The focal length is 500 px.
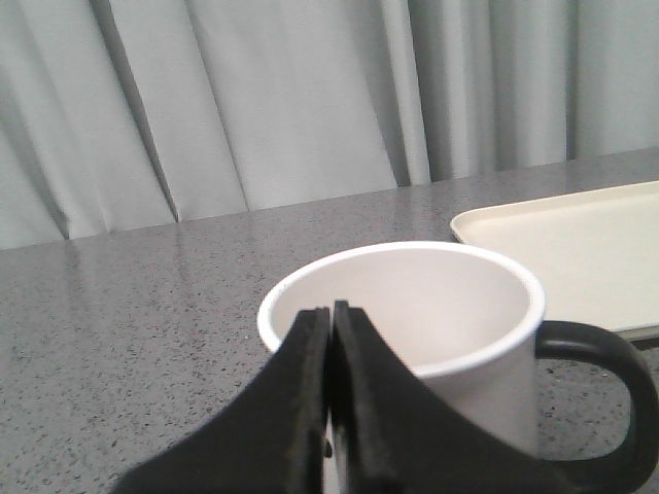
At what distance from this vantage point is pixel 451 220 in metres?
0.49

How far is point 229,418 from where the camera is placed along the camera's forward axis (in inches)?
2.75

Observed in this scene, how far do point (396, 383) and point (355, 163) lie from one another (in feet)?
1.82

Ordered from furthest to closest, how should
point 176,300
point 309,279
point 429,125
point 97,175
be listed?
point 429,125, point 97,175, point 176,300, point 309,279

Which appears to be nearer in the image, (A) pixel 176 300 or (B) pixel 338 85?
(A) pixel 176 300

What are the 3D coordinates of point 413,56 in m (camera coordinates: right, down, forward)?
(0.098, -0.199, 0.600)

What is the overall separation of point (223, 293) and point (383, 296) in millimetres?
227

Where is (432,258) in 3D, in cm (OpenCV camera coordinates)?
(4.3, 1.4, 21.0)

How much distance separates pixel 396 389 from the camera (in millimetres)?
79

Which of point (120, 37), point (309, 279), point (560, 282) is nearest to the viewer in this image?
point (309, 279)

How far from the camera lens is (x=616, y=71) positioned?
2.046 ft

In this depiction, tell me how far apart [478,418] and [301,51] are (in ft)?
1.68

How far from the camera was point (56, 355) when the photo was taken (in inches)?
14.05

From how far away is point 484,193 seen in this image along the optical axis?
0.55 m

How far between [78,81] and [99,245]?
0.19 m

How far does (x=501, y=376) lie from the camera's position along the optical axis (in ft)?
0.45

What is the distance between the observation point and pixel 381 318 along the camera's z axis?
215mm

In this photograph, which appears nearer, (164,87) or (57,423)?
(57,423)

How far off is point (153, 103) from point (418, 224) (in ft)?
1.08

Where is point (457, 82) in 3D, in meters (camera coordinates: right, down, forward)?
(0.156, -0.173, 0.619)

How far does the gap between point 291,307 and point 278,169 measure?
0.45 m

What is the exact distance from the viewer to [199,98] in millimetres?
583

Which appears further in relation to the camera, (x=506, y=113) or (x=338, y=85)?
(x=506, y=113)
